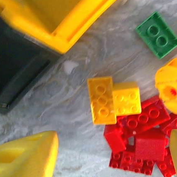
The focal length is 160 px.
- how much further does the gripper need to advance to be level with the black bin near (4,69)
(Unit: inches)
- Roughly 5.8in.
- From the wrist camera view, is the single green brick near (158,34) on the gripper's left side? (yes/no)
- No
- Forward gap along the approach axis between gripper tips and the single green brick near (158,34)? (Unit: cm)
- 13.2cm more.
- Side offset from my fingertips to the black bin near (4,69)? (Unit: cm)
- About 15.8cm left.
